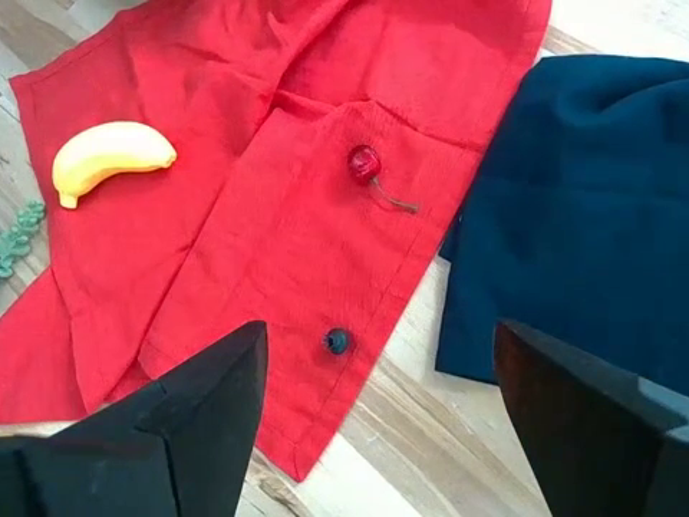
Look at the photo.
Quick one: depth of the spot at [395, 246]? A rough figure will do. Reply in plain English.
It's roughly 29 cm from the lens.
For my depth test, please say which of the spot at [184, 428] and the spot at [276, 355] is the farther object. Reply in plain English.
That's the spot at [276, 355].
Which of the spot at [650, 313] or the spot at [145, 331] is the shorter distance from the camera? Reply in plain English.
That's the spot at [650, 313].
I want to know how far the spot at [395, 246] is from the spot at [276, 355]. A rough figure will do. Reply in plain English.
About 10 cm, straight-line.
